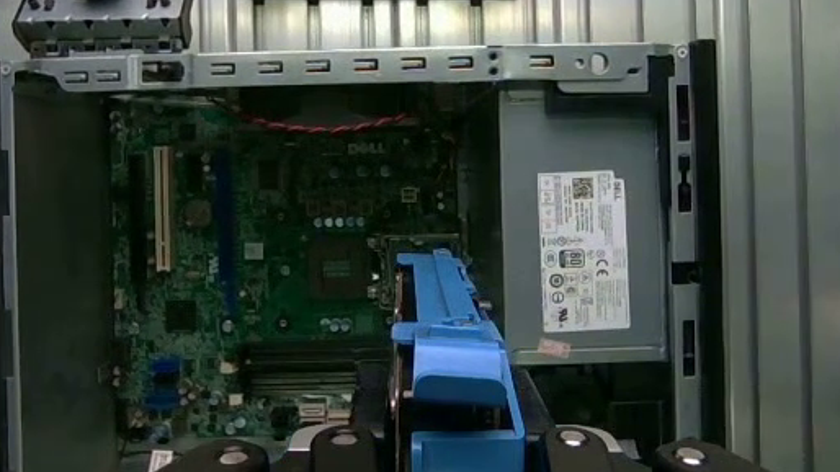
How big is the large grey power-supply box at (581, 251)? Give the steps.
True size ≈ 11.9 cm
Endpoints: (578, 361), (585, 118)
Apparent size = √((585 − 578)² + (361 − 118)²) = 243 px
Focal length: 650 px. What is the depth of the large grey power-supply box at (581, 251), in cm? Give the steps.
Depth = focal length × true size / apparent size = 650 × 11.9 / 243 = 31.8 cm
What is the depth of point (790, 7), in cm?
48.1
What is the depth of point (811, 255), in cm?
47.8
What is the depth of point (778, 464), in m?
0.476
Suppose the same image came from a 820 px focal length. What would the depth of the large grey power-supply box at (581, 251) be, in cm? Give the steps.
Depth = focal length × true size / apparent size = 820 × 11.9 / 243 = 40.2 cm
